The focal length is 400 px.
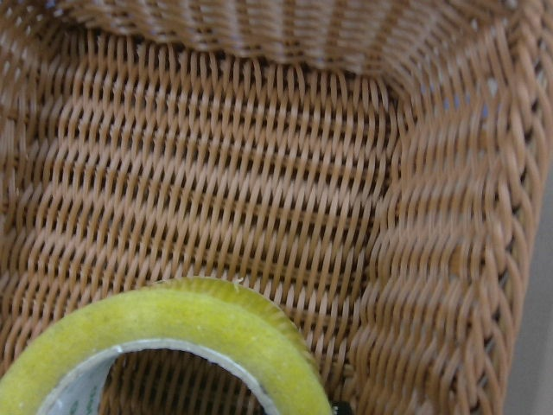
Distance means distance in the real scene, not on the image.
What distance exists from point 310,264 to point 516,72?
0.11 m

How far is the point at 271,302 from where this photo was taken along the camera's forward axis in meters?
0.17

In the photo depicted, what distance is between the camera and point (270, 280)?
186 mm

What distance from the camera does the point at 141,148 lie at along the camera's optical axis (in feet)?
0.63

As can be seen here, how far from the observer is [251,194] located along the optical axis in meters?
0.19

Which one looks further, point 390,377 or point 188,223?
point 188,223

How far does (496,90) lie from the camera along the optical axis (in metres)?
0.14

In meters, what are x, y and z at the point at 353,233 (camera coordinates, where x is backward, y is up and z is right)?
(-0.184, -0.011, 0.036)

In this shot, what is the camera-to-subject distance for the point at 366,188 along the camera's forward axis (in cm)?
18.5

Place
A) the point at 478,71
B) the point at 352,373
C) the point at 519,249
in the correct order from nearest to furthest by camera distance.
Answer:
the point at 519,249, the point at 478,71, the point at 352,373

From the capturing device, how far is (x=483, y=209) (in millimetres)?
136

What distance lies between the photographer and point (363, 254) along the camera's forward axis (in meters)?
0.18

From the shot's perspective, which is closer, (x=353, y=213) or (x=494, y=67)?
(x=494, y=67)

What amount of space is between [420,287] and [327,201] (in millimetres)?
57

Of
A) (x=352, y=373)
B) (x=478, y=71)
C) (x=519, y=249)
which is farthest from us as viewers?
(x=352, y=373)

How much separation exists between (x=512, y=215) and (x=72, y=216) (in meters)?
0.18

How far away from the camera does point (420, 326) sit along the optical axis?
0.15 m

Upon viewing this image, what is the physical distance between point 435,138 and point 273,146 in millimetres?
71

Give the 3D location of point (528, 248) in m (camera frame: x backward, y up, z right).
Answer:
(-0.129, -0.013, 0.081)

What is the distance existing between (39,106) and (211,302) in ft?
0.49

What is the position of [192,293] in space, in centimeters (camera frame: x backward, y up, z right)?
(-11.5, -2.4, -2.4)

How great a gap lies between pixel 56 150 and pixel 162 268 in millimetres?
78

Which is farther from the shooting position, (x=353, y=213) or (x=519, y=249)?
(x=353, y=213)
